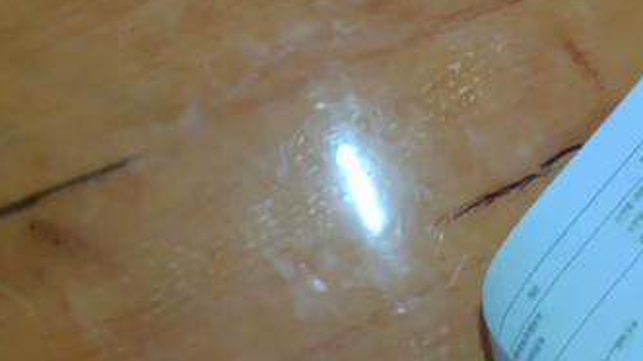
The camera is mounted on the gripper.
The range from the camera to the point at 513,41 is 0.291 m.
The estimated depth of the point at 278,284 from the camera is 0.284 m.
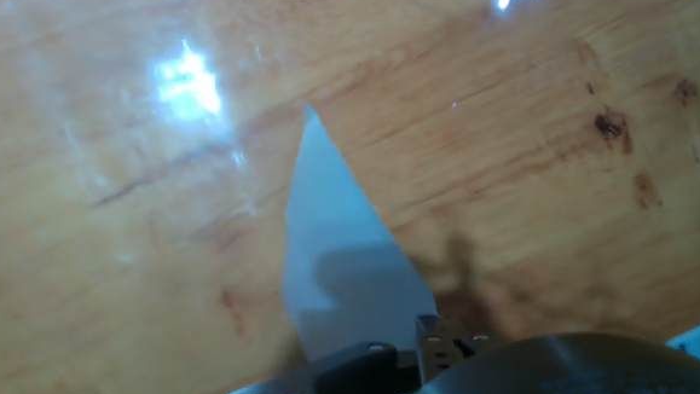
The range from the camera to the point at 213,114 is 0.528 m.
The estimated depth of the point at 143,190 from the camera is 0.521 m.
